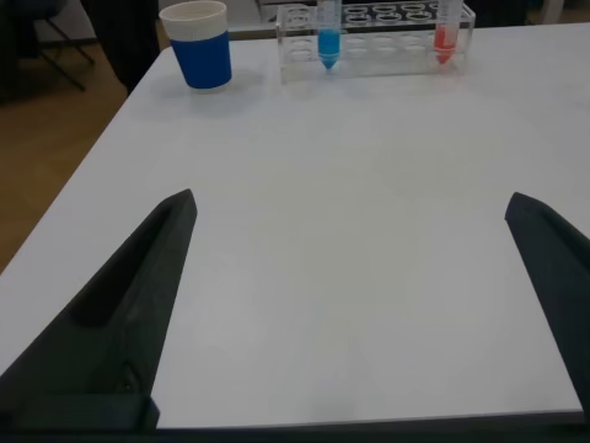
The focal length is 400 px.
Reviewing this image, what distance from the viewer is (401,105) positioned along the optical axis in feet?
1.48

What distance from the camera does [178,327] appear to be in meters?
0.26

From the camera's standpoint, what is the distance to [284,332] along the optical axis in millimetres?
253

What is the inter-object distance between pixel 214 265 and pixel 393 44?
1.356 ft

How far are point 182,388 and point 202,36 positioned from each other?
38.1cm

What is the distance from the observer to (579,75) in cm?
47.4

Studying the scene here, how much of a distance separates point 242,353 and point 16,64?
2.50m

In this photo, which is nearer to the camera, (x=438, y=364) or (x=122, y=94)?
(x=438, y=364)

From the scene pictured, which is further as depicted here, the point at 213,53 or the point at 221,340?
the point at 213,53

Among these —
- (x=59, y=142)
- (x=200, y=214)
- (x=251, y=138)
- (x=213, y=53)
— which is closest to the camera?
(x=200, y=214)

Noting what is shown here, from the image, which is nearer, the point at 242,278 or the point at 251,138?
the point at 242,278

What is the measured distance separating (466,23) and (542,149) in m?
0.21

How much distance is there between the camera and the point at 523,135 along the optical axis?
389 mm

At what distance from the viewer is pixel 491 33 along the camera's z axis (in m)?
0.59

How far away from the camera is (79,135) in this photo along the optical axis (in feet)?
6.26

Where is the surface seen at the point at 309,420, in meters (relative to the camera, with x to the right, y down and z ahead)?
(0.008, 0.107, 0.213)

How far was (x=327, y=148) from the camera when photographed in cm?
39.9

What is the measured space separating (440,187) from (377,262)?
10.5 centimetres

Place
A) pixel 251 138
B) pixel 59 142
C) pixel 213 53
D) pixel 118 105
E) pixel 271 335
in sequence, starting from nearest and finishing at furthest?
pixel 271 335
pixel 251 138
pixel 213 53
pixel 59 142
pixel 118 105

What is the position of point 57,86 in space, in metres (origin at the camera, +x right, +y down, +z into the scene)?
(-1.363, -0.774, 2.349)

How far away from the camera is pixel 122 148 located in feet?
1.41

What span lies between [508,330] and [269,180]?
229mm

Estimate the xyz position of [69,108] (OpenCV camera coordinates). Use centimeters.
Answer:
(-116.9, -58.5, 212.4)
